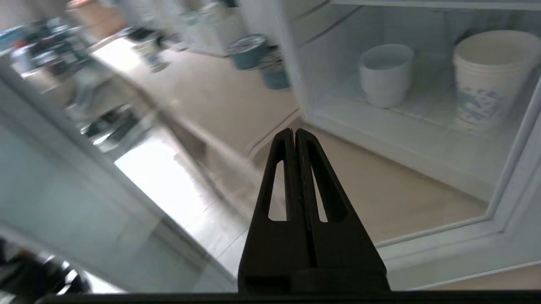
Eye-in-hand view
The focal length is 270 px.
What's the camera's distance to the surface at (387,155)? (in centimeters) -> I'd estimate 42.0 centimeters.
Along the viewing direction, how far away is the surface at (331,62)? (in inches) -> 19.4 inches.
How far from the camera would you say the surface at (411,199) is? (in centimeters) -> 37.9 centimeters, roughly.
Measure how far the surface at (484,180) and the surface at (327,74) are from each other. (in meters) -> Looks like 0.293 meters.
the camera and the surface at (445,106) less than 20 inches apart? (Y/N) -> Y
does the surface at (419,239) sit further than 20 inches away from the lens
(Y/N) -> N
